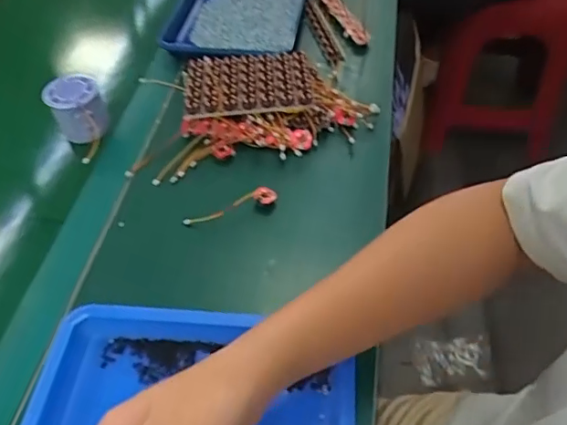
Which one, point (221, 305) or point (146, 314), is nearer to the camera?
point (146, 314)

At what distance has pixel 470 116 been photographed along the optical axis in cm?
145.9

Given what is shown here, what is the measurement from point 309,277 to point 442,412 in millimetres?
224

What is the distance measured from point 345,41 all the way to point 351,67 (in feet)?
0.104

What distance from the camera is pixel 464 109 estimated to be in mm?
1440

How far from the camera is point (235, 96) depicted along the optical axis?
1.768ft

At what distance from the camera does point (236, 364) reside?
0.281 metres

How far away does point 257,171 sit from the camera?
0.546m

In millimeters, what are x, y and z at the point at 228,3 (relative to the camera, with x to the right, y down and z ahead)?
(-76, -292, 728)

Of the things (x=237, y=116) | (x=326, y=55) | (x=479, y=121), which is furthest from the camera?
(x=479, y=121)

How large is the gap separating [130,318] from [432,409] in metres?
0.348

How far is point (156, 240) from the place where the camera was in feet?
2.154

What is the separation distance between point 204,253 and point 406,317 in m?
0.365

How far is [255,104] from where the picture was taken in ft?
1.745

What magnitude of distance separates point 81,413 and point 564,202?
0.342 m

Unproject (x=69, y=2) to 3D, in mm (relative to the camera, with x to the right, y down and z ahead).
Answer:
(-647, -637, 1582)

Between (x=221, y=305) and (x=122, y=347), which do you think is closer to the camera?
(x=122, y=347)

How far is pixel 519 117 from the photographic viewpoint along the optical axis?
1529 millimetres

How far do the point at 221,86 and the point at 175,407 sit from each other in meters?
0.368

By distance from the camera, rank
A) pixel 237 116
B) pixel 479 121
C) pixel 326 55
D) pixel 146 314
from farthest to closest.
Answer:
pixel 479 121, pixel 326 55, pixel 237 116, pixel 146 314

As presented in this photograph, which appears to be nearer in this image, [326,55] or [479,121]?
[326,55]

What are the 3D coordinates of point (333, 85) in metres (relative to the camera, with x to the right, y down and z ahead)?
(0.057, -0.146, 0.598)

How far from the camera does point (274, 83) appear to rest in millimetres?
548
